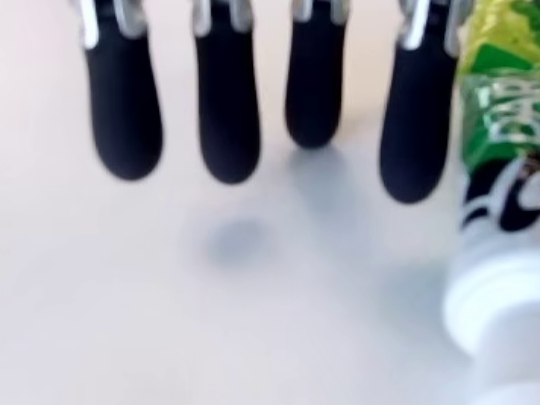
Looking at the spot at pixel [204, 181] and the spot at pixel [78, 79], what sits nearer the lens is the spot at pixel [204, 181].
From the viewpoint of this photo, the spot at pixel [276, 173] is 157mm away.
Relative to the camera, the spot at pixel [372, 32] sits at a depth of 194mm.
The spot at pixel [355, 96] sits 173mm from the camera.
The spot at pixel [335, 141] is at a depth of 162mm.
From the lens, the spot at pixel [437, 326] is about 123mm away.
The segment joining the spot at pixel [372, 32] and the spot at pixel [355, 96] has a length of 33mm.
